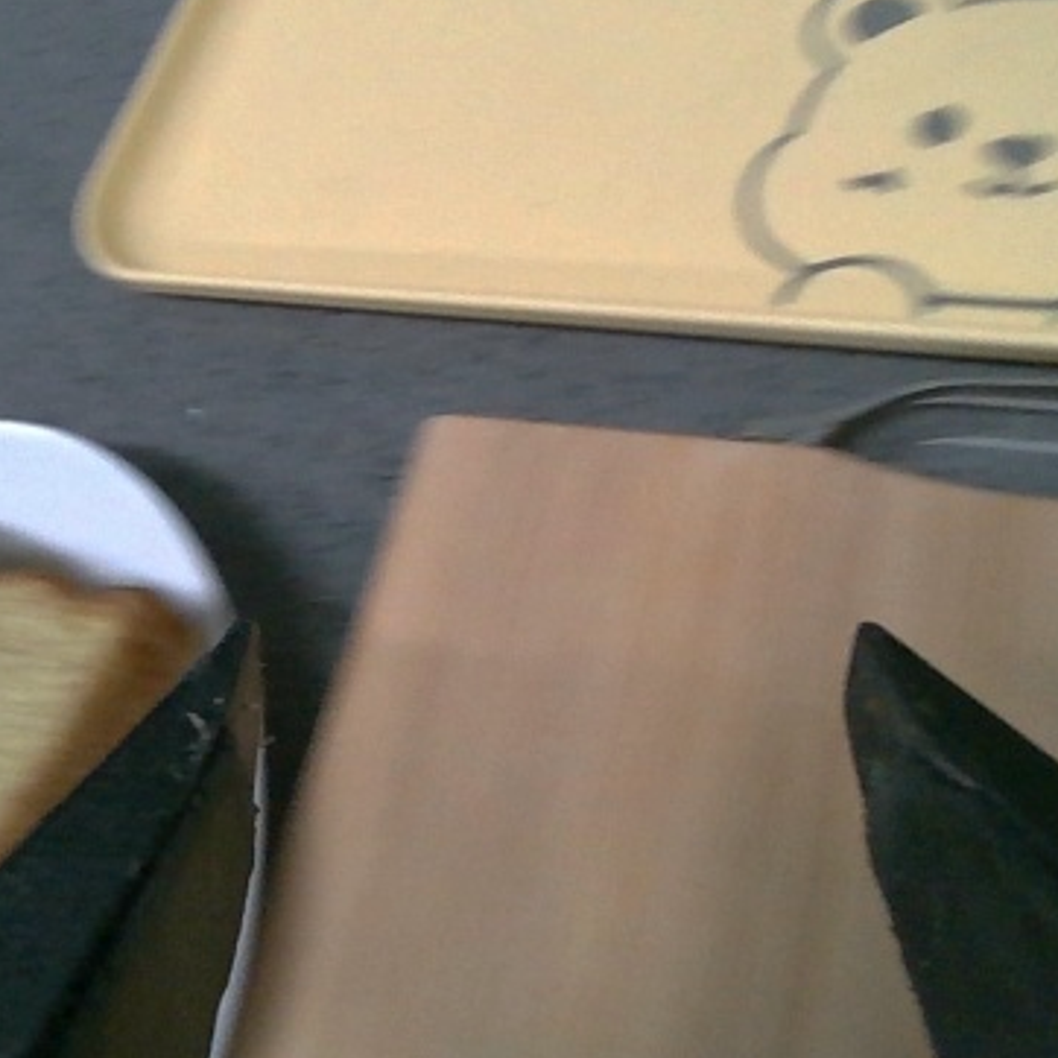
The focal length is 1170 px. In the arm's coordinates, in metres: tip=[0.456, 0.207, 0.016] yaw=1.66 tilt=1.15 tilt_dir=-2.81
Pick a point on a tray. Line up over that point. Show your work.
Tray: at (840, 13)
Where the gripper would land: (777, 849)
Gap right in the picture ≈ 0.036 m
Gap up in the picture ≈ 0.179 m
Picture right, in the arm's axes = (cos(yaw), sin(yaw)) = (cos(1.66), sin(1.66)) = (-0.089, 0.996)
Picture up, in the arm's axes = (-sin(yaw), cos(yaw)) = (-0.996, -0.089)
Move = gap right × picture right + gap up × picture up = 0.036 × (-0.089, 0.996) + 0.179 × (-0.996, -0.089) = (-0.181, 0.020) m
Target = tip + move = (0.456, 0.207) + (-0.181, 0.020) = (0.275, 0.227) m
Length of the move = √((-0.181)² + 0.020²) = 0.182 m
Already lined up (within 0.02 m)? 0.182 ≥ 0.02, so no
